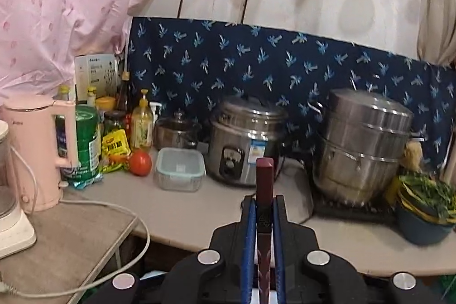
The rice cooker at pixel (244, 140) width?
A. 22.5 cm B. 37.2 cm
A
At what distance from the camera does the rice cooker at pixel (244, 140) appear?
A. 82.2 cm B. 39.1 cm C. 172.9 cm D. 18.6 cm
A
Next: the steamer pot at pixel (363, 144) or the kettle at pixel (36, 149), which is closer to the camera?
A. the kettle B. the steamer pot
A
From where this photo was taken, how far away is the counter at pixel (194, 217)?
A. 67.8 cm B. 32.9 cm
A
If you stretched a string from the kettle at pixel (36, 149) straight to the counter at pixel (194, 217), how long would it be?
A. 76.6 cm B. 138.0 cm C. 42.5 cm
C
